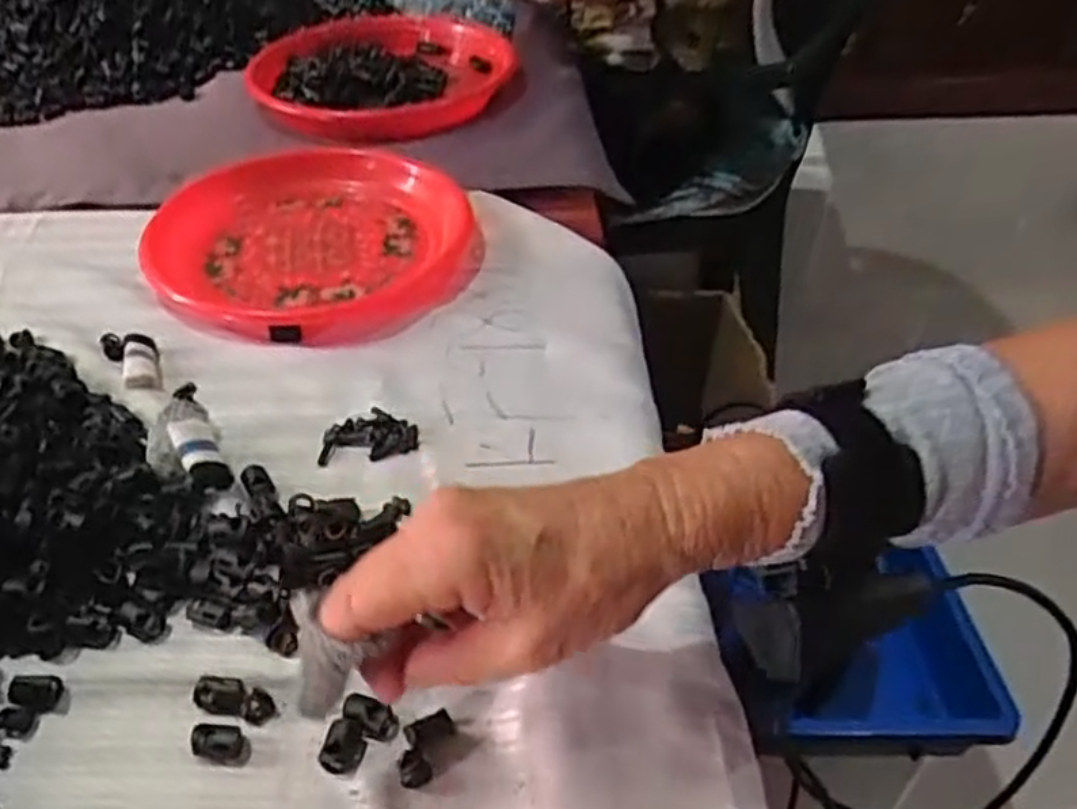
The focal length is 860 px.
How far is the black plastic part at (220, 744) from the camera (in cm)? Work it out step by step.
Endpoints: (189, 745), (251, 745)
True span ≈ 2.5 cm
Span in pixels = 251 - 189 = 62 px
Distance from the camera = focal length * true span / span in pixels = 860 * 2.5 / 62 = 34.7 cm
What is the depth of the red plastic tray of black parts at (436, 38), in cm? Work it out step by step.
Endpoints: (242, 78), (514, 78)
True span ≈ 23.4 cm
Span in pixels = 514 - 242 = 272 px
Distance from the camera = focal length * true span / span in pixels = 860 * 23.4 / 272 = 74.0 cm
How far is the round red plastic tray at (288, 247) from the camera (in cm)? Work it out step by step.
Endpoints: (137, 247), (482, 247)
True span ≈ 23.7 cm
Span in pixels = 482 - 137 = 345 px
Distance from the camera = focal length * true span / span in pixels = 860 * 23.7 / 345 = 59.1 cm
